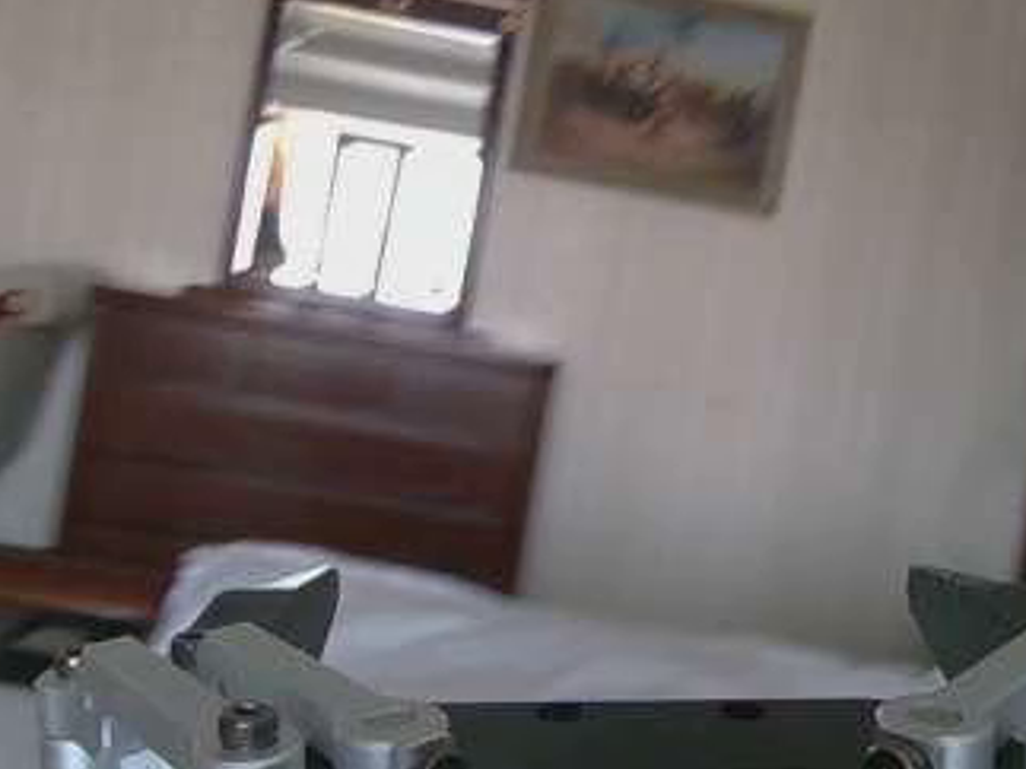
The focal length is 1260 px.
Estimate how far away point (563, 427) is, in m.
3.599
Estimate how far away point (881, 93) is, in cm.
369.3
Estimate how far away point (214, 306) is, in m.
3.027
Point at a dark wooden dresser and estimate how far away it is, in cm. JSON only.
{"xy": [246, 414], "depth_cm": 304.6}
